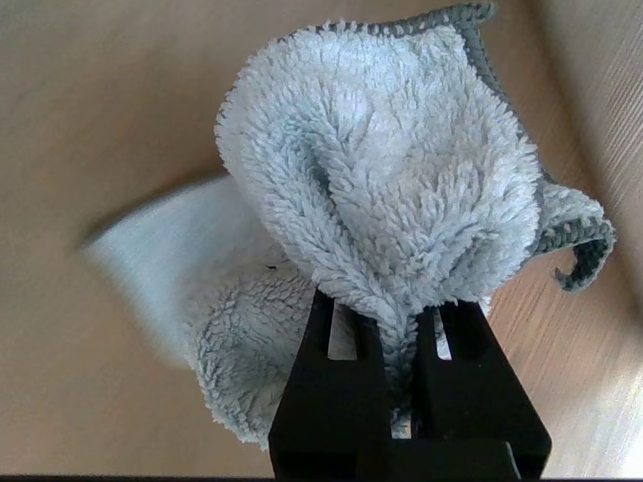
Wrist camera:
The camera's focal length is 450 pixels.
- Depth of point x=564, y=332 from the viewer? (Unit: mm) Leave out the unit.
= 385
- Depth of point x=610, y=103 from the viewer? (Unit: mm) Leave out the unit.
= 267
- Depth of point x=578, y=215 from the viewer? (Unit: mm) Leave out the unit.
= 125
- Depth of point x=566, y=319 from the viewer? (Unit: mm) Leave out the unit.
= 379
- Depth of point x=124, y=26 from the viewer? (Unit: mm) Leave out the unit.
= 214
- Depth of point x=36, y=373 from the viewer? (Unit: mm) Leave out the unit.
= 242
